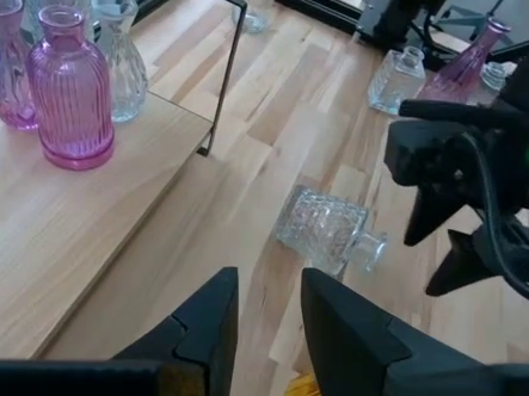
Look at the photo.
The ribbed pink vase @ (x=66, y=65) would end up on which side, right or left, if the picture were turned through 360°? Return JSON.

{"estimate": "left"}

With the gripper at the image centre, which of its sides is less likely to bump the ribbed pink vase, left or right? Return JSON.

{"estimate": "right"}

